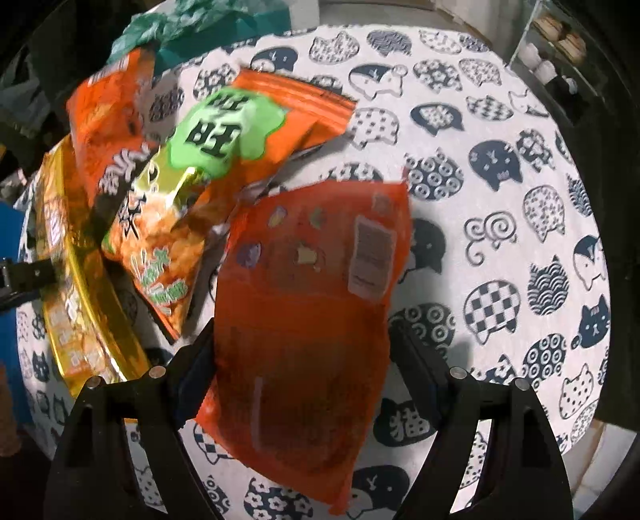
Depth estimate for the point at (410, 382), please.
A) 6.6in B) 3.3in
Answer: B
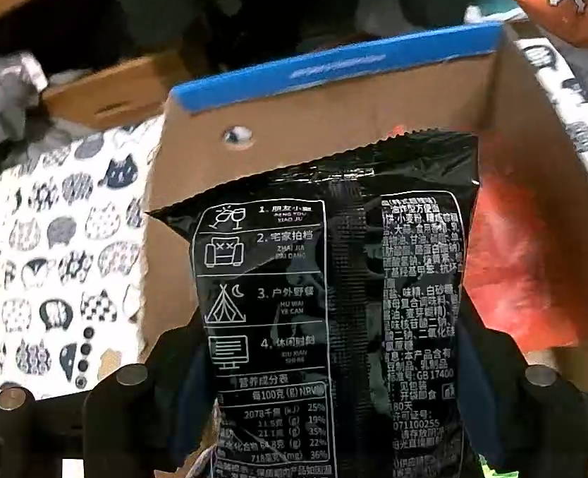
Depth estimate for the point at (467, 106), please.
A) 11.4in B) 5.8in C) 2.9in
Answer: A
